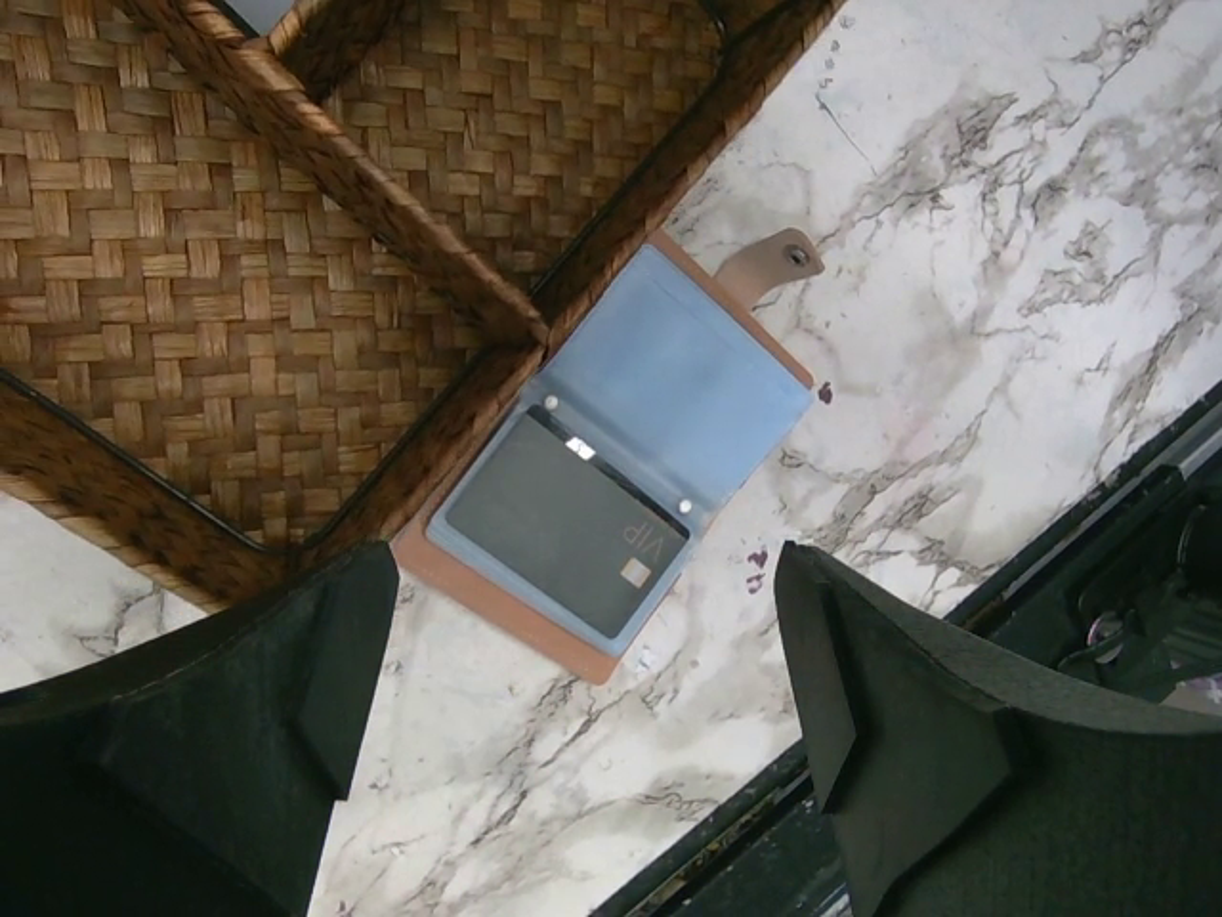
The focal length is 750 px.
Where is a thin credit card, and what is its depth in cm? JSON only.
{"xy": [545, 505], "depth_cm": 28.1}
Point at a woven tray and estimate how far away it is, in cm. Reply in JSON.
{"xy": [281, 300], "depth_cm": 24.8}
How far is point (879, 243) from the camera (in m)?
0.33
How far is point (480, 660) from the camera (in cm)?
29.3
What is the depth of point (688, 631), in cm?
32.7
